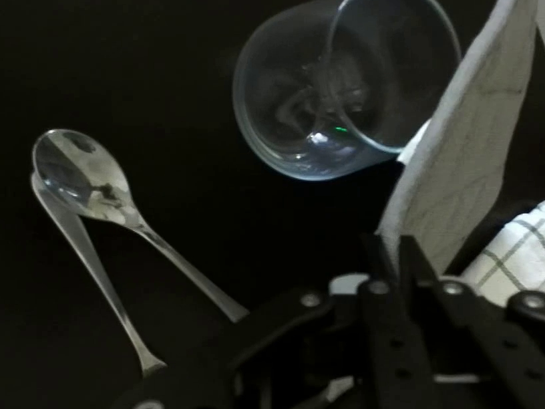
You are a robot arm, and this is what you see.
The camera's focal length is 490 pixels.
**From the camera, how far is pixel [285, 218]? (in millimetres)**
About 305 millimeters

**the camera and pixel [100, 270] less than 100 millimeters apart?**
No

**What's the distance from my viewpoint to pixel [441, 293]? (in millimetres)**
About 123 millimeters

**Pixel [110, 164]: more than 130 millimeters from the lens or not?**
Yes

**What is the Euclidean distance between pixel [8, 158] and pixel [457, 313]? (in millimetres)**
About 221 millimeters

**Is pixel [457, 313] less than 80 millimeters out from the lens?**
No

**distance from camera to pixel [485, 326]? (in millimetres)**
About 100 millimeters

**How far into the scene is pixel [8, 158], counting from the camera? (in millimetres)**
About 244 millimeters

